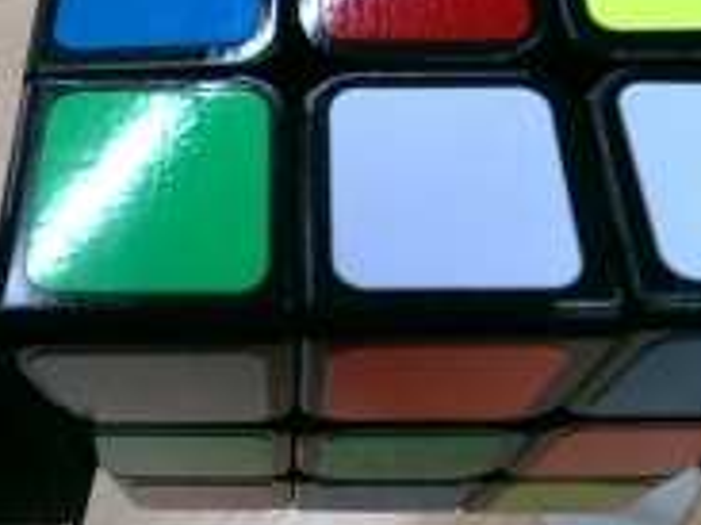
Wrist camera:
pixel (x=656, y=170) distance from viewpoint - 6.3 cm.
camera range to pixel (x=300, y=82) - 6.4 cm.
range to pixel (x=407, y=193) - 6.1 cm.
depth reading for pixel (x=132, y=17) - 6.5 cm.
